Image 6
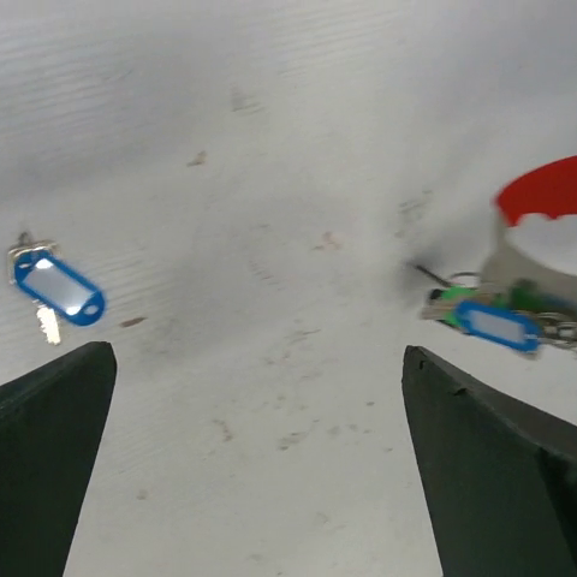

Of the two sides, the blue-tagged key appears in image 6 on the right.
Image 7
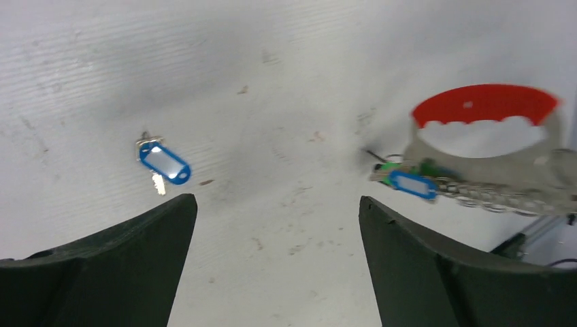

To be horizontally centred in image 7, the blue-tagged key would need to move left.
